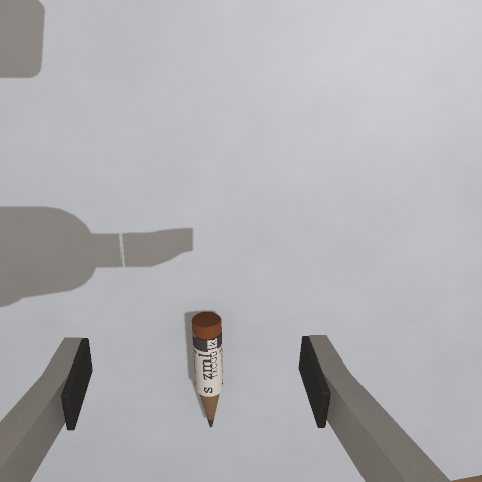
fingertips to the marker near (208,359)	4.6 inches
